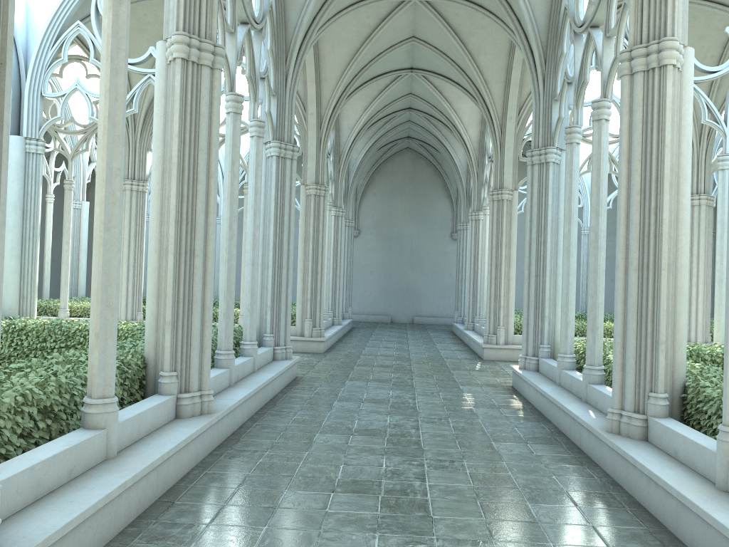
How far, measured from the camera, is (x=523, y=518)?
4710 millimetres

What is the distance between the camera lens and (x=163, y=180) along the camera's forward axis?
6273 mm

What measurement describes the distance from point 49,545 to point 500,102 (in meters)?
13.8

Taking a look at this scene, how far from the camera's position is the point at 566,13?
9.85m

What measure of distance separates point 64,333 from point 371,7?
904 cm

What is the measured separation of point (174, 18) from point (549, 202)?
6.62m

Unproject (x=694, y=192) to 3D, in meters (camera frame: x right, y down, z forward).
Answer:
(7.82, -1.91, 14.96)

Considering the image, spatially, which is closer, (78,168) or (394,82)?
(394,82)

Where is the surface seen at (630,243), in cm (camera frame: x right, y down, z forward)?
(254, -29, 603)

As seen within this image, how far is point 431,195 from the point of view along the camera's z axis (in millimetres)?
28039

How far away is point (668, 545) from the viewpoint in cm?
430

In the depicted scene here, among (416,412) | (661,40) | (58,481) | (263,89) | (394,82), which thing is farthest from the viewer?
(394,82)

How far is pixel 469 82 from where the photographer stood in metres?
15.4

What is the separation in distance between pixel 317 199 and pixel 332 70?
304cm

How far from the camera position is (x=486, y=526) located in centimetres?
453

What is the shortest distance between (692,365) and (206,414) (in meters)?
5.17

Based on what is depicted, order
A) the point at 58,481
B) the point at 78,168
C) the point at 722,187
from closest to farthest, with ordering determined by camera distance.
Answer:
the point at 58,481 → the point at 722,187 → the point at 78,168

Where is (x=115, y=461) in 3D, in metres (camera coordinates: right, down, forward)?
(-1.81, 1.37, 4.60)

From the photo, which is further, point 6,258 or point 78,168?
point 78,168

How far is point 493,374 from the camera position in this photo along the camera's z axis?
12.5 m

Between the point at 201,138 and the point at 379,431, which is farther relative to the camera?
the point at 379,431

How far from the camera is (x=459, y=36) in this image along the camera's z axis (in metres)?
14.1

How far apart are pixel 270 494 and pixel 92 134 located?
13.6 metres
